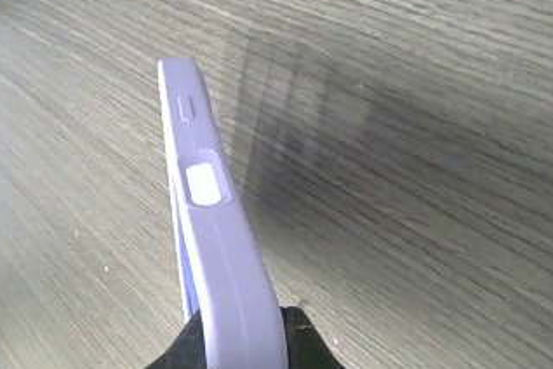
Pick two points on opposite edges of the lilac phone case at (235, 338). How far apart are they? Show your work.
True span ≈ 1.1 cm
Edge pixels: (206, 342), (284, 333)
Span in the image = √((284 - 206)² + (342 - 333)²) = 79 px
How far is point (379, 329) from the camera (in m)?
0.208
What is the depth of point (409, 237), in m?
0.193
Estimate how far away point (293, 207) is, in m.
0.229
